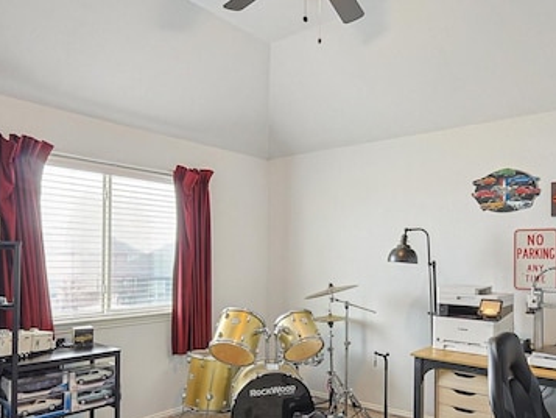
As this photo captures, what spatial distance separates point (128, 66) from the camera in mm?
3600

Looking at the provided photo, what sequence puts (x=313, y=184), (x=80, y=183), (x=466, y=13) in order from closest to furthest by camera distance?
(x=466, y=13) → (x=80, y=183) → (x=313, y=184)

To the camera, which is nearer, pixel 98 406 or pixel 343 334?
pixel 98 406

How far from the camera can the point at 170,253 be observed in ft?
14.4

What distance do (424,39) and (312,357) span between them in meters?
2.33

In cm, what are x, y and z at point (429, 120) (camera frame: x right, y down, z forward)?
(120, -69, 397)

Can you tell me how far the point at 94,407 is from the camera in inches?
127

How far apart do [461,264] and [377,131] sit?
133 cm

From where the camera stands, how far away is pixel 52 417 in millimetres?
3049

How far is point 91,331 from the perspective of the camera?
134 inches

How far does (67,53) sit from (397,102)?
7.61 feet

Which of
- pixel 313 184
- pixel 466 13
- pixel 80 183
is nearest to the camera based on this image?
pixel 466 13

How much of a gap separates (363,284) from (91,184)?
7.73 ft

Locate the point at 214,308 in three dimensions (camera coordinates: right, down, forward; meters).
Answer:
(-0.58, 0.92, 4.60)

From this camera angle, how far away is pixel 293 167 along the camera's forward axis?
5.02 meters

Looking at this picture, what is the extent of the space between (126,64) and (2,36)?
0.74 metres

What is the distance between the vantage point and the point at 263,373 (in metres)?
3.36

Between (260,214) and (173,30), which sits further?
(260,214)

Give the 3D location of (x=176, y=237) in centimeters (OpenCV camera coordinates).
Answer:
(-84, 26, 431)

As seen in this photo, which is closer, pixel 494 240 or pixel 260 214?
pixel 494 240

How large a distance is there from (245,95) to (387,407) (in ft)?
9.22

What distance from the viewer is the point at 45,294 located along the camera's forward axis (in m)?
3.41

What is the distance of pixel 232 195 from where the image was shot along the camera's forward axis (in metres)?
4.86
